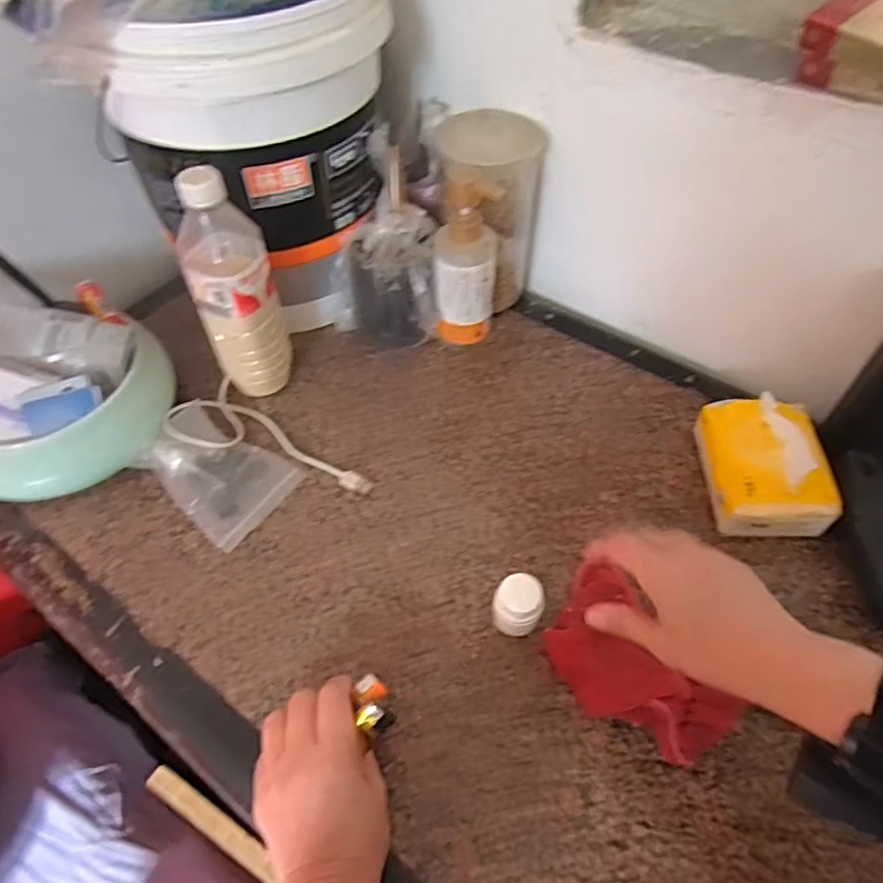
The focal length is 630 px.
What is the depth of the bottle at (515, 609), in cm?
49.1
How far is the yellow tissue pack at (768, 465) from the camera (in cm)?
55.5
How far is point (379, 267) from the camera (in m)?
0.625
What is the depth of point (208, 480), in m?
0.565
